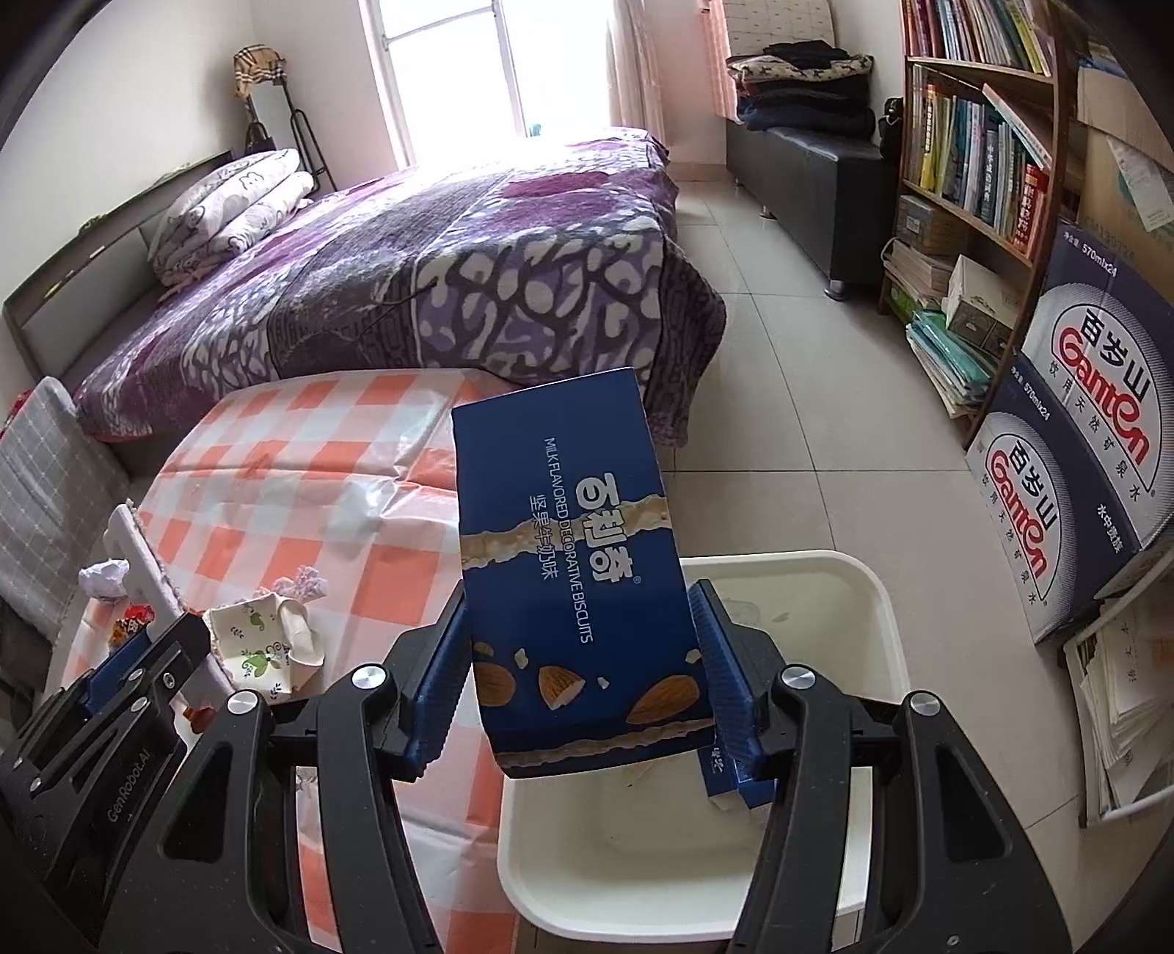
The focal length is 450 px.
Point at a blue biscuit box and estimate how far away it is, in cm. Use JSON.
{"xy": [588, 674], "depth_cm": 9.8}
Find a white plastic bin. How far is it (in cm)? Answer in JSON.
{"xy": [625, 853], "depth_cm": 33.1}
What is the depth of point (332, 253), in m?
0.572
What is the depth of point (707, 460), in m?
0.673
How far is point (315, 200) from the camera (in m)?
1.570
